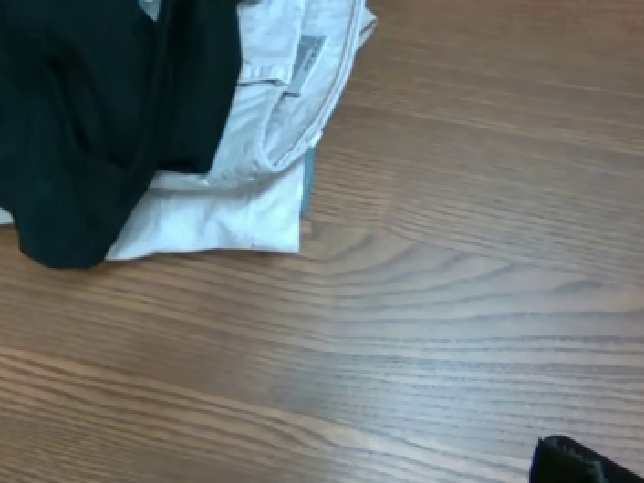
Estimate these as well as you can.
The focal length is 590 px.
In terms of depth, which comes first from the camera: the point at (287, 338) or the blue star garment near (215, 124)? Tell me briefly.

I can't find the blue star garment in this picture.

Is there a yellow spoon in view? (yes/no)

No

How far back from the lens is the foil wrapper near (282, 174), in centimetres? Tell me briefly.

I'd need a view that shows the foil wrapper, and this one doesn't.

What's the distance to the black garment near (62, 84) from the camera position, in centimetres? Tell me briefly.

Depth: 27.7 cm.

